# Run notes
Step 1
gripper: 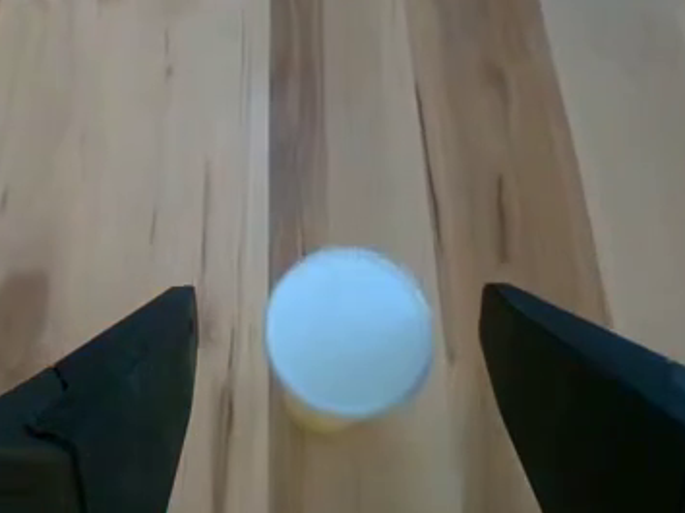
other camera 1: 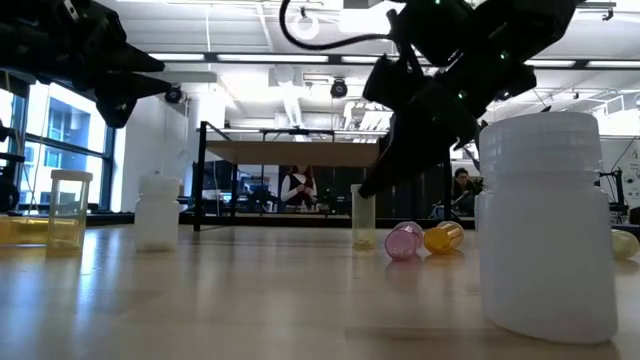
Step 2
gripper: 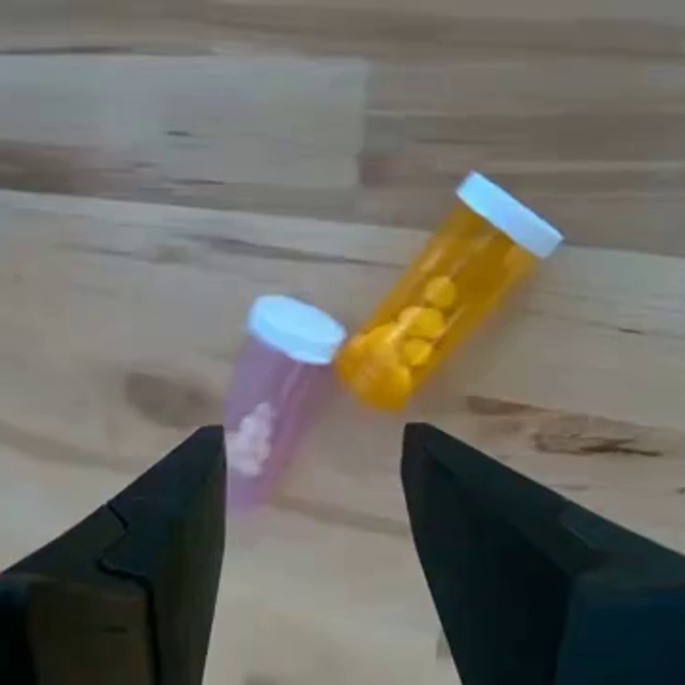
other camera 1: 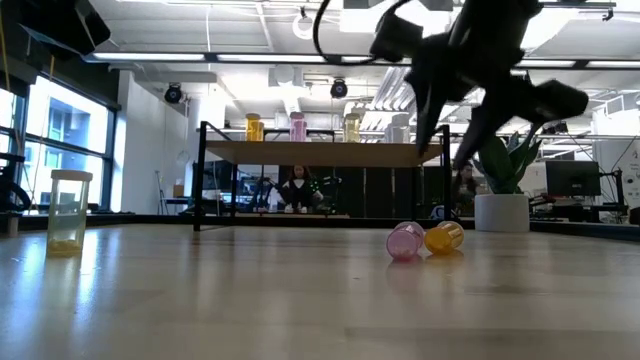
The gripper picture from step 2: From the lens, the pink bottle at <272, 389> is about 7.7 in away.
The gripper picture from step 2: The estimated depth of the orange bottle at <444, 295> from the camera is 6.3 in.
